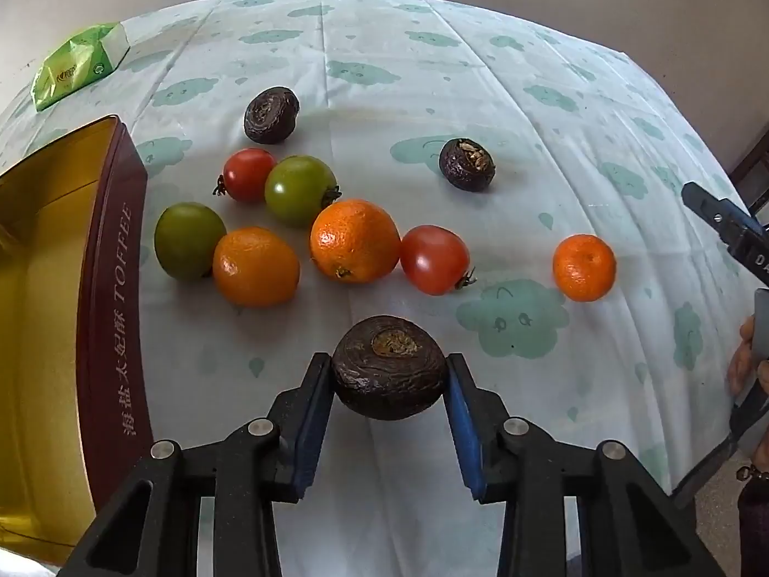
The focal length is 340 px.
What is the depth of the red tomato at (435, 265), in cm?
15.3
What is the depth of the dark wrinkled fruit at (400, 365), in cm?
11.2
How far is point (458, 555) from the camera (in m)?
0.107
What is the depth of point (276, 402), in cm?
9.2
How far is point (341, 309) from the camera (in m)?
0.156
